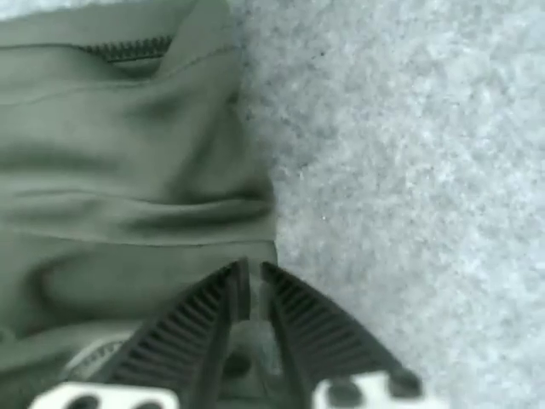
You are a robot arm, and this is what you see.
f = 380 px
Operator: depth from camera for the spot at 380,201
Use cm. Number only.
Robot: 14.9
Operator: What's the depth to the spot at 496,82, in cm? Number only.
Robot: 13.3
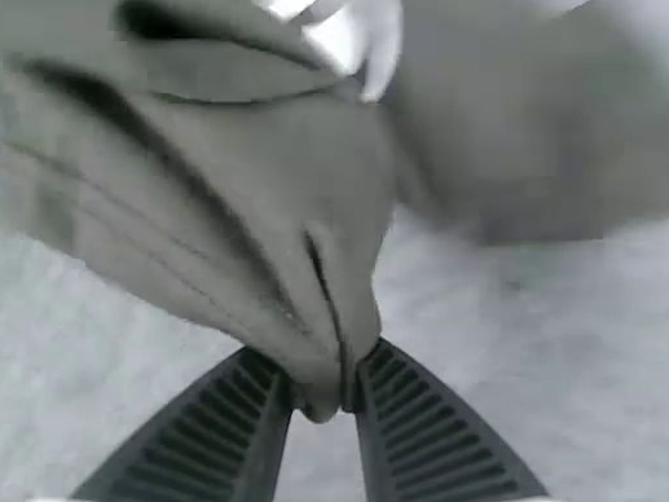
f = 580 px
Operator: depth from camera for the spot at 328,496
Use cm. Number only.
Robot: 27.6
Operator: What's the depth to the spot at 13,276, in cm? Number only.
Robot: 24.2
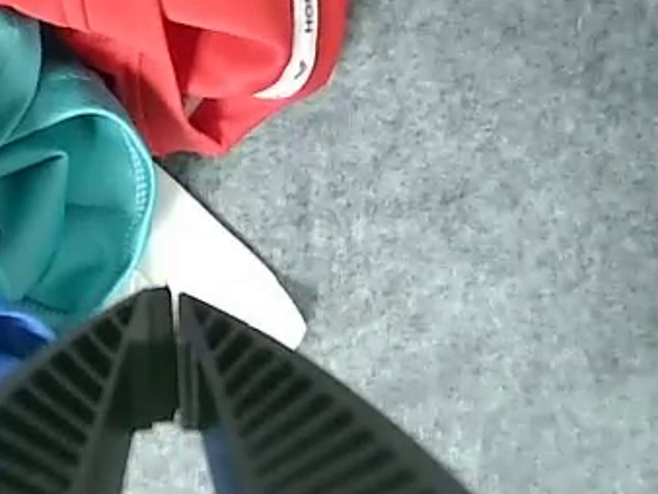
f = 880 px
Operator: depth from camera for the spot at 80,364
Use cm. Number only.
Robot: 10.8
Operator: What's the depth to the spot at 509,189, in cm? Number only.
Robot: 26.1
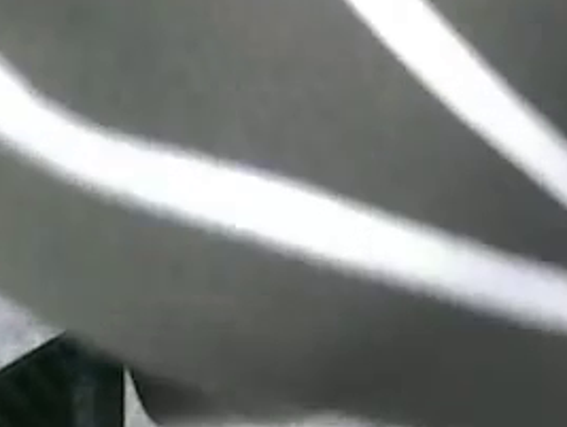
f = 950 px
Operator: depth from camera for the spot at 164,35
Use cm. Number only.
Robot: 9.0
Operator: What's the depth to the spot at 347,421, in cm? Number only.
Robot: 13.2
